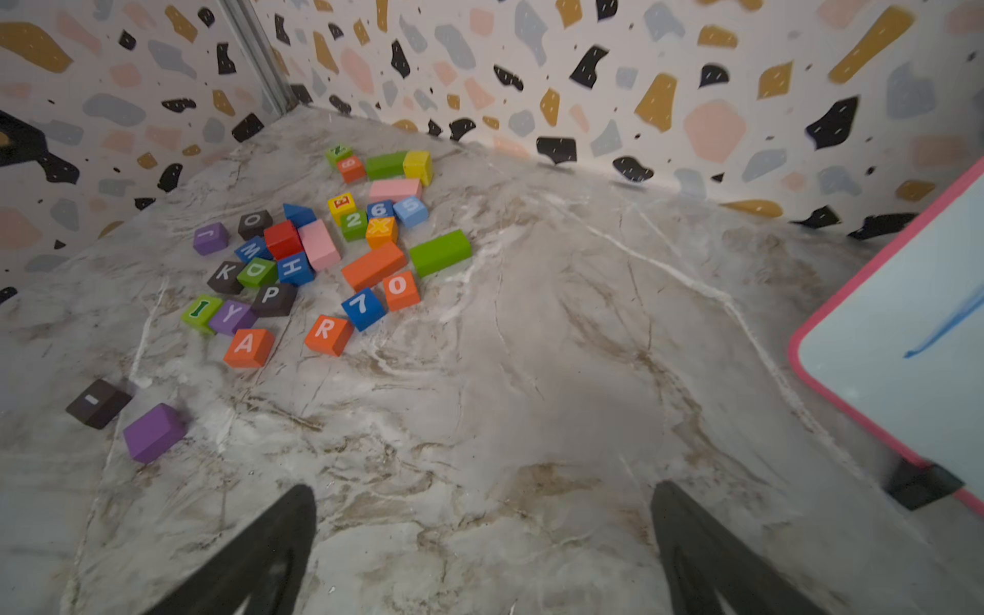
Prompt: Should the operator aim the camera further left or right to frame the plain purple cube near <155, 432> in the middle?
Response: Left.

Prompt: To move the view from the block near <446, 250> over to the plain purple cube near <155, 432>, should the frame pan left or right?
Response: Left.

